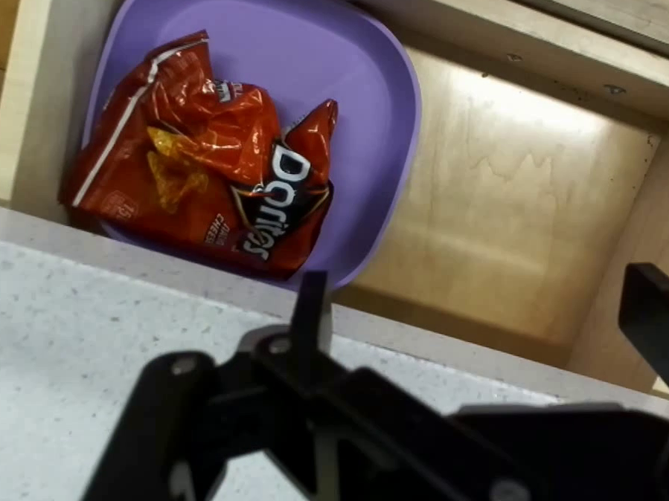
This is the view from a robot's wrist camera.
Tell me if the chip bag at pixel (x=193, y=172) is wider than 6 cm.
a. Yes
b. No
a

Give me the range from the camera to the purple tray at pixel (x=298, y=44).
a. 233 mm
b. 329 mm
b

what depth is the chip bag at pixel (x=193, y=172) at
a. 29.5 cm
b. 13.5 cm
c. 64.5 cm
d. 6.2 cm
a

